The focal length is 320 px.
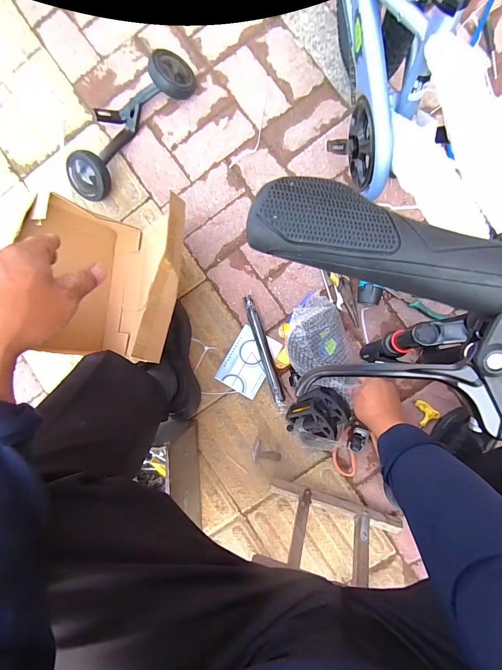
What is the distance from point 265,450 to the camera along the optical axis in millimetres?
734

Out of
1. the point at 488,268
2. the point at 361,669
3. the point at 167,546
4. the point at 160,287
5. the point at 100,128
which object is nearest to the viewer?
the point at 488,268

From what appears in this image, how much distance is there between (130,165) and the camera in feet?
2.657

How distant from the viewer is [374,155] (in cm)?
52.4

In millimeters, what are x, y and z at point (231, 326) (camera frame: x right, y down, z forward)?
(-47, -20, 753)

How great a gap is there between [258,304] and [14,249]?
0.524m

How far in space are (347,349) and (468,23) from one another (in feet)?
2.621

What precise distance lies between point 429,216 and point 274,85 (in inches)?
22.74

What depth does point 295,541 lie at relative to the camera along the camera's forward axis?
0.636 m

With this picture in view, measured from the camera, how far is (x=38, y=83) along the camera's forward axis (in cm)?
85.0

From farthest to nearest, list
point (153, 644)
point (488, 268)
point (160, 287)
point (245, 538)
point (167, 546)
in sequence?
point (245, 538), point (160, 287), point (167, 546), point (153, 644), point (488, 268)

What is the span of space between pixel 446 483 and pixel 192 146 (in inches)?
33.70

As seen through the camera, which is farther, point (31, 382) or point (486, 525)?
point (31, 382)

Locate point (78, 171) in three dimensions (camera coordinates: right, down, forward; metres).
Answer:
(-0.414, -0.393, 0.763)

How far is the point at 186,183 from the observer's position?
790 mm

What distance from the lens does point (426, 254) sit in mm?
136

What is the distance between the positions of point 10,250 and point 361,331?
0.641m

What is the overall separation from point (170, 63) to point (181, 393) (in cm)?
76.7

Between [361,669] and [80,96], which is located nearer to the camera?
[361,669]

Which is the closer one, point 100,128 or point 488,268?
point 488,268

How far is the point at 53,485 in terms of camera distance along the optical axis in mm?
310

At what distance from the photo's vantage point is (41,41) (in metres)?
0.856

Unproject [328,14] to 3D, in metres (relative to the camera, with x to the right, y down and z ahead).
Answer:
(0.186, -0.766, 0.759)
